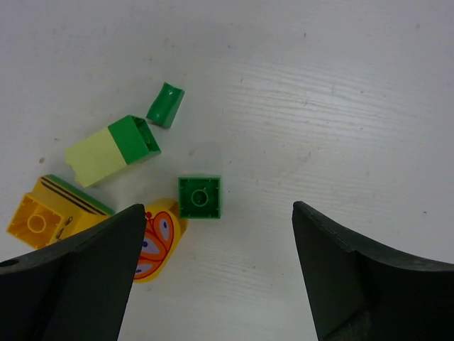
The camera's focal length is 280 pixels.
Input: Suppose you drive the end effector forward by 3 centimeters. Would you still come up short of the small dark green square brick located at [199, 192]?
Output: Yep
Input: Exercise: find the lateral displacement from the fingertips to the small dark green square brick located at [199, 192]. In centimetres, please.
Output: 1.7 centimeters to the left
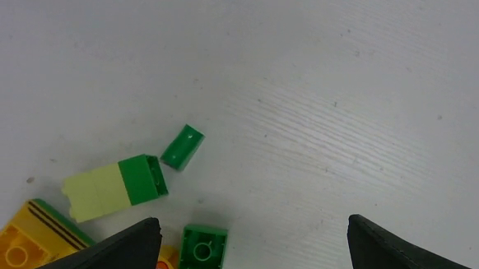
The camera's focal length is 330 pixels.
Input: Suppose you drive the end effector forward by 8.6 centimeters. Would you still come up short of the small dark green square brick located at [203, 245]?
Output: Nope
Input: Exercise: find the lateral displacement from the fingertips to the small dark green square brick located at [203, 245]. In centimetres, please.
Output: 3.9 centimeters to the left
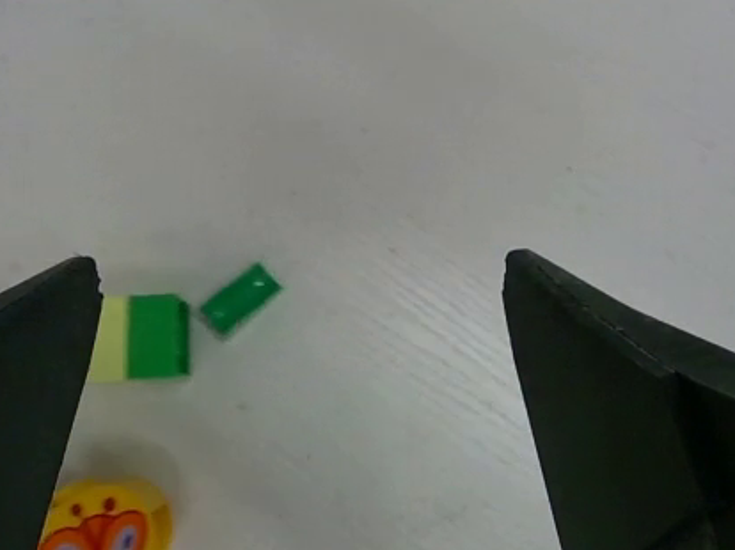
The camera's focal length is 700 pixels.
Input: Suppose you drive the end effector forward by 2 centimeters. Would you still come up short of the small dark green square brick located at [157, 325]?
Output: Yep
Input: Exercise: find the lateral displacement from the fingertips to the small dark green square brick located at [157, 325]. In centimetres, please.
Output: 5.9 centimeters to the left
